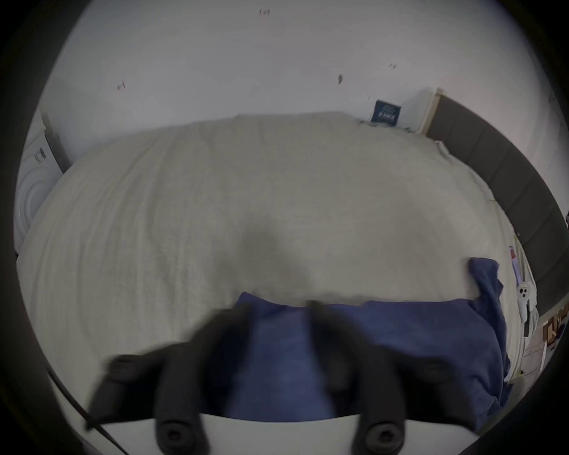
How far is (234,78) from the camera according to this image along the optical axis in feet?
1.66

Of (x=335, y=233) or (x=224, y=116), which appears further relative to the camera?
(x=224, y=116)

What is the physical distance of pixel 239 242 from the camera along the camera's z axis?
0.22 meters

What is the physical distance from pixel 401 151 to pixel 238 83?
2.173 ft

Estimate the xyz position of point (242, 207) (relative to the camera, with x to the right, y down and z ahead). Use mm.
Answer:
(-64, -30, 260)

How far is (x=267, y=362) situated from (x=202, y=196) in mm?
257

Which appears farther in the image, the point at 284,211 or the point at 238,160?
the point at 238,160

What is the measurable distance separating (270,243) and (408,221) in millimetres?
252

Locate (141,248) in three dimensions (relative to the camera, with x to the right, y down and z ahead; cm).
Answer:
(-20.9, 3.1, 19.8)

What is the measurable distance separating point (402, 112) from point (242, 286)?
110.8 centimetres

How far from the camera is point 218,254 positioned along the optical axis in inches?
8.22

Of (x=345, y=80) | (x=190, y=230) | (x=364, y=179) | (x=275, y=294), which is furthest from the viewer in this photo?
(x=345, y=80)

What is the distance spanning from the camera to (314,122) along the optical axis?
55.1 cm

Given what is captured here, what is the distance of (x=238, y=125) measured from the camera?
0.49m

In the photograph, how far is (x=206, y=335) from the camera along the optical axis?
0.215ft

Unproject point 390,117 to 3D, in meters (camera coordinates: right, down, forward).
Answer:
(0.574, -0.592, 0.708)

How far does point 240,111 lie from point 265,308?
0.76 meters

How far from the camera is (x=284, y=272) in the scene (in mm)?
202

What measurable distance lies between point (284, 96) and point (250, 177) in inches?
21.65

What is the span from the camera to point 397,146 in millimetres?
482

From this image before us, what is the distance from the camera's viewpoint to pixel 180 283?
178 mm

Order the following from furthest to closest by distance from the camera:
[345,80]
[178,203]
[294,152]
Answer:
[345,80], [294,152], [178,203]

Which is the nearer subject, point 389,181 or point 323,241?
point 323,241
